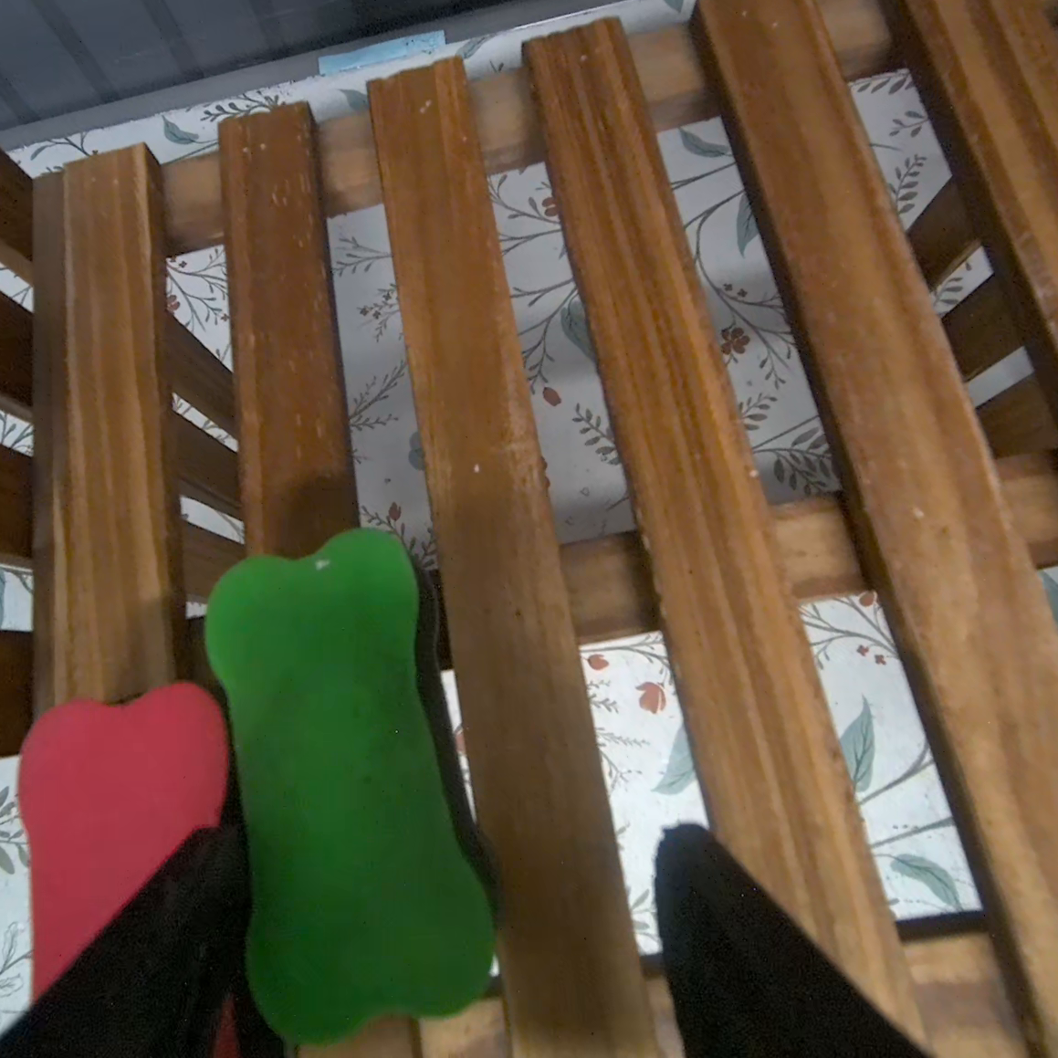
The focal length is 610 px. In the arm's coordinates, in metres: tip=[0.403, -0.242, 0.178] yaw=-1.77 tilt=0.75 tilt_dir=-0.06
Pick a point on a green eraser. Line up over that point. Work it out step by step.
Green eraser: pixel (370, 937)
Going straight down, the gripper lands at: (439, 857)
Error right in the picture ~ -0.010 m
Error up in the picture ~ -0.011 m
Picture right, in the arm's axes = (cos(yaw), sin(yaw)) = (cos(-1.77), sin(-1.77)) = (-0.198, -0.980)
Picture up, in the arm's axes = (-sin(yaw), cos(yaw)) = (0.980, -0.198)
Move = error right * picture right + error up * picture up = -0.010 * (-0.198, -0.980) + (-0.011) * (0.980, -0.198) = (-0.009, 0.012) m
Target = tip + move = (0.403, -0.242) + (-0.009, 0.012) = (0.394, -0.230) m
Length of the move = sqrt((-0.009)**2 + 0.012**2) = 0.015 m
Already lined up (within 0.02 m)? 0.015 < 0.02, so yes
